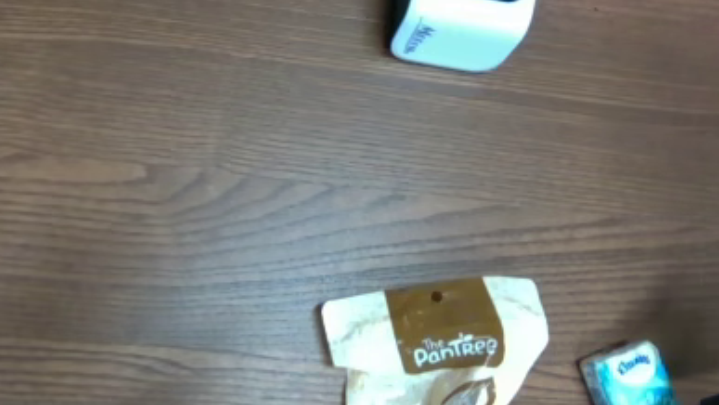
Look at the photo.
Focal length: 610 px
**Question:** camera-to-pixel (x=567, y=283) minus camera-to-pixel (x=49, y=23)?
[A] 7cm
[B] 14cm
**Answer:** [A] 7cm

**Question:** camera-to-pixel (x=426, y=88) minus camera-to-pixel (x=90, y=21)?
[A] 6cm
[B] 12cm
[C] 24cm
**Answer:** [A] 6cm

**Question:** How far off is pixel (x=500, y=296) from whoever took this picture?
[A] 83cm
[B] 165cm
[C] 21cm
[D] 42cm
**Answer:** [D] 42cm

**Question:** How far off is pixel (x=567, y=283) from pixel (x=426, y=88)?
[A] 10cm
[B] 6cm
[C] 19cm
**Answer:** [C] 19cm

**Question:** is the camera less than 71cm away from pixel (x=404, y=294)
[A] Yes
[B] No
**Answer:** [A] Yes

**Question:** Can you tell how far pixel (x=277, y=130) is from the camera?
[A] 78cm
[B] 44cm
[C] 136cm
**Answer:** [B] 44cm

